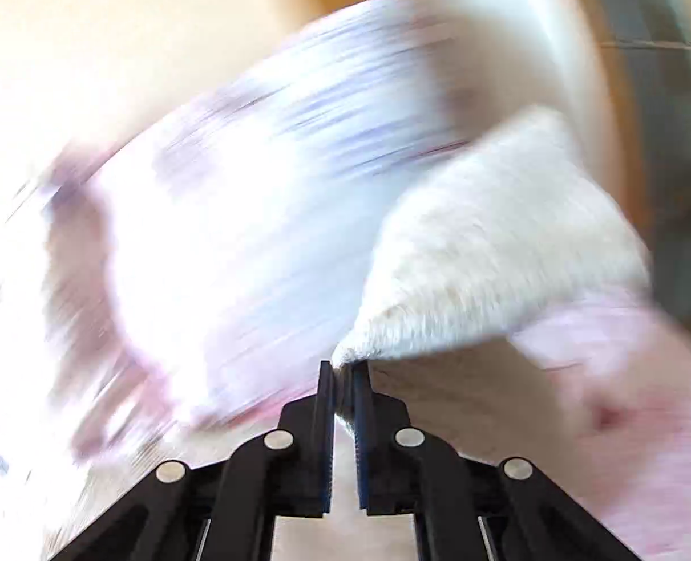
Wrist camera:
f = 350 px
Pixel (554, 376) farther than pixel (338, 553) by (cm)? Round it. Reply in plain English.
It's 4cm deeper.
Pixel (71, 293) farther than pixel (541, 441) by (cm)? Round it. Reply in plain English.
It's 18cm deeper.
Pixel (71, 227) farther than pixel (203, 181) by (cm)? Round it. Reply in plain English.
It's 5cm deeper.
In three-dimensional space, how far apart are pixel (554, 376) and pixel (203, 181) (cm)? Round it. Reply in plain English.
Roughly 35cm.
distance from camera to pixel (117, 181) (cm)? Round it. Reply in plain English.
Around 34cm.
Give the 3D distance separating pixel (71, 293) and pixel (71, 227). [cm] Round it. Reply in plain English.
9cm or so.
